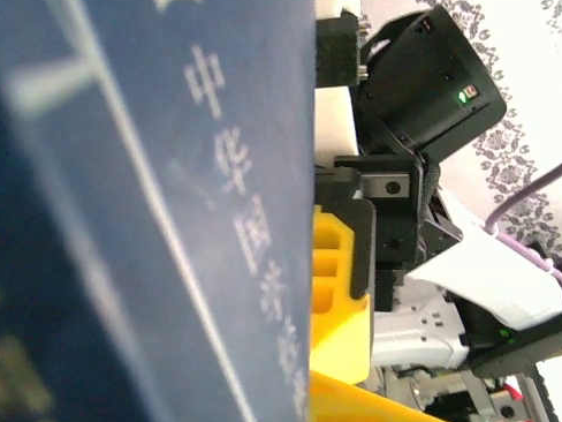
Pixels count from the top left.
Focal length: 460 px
What is the distance between the camera and the point at x=463, y=166?
1) 47.0 centimeters
2) 69.6 centimeters
Answer: 2
What is the distance between the camera and the point at x=374, y=166?
1) 19.3 centimeters
2) 9.1 centimeters
Answer: 1
What is the distance between the camera and the point at x=405, y=187?
1) 18.9 centimeters
2) 39.9 centimeters
Answer: 1
What is the distance between the camera and the point at x=487, y=16?
1) 29.3 centimeters
2) 61.1 centimeters
3) 127.2 centimeters
Answer: 2
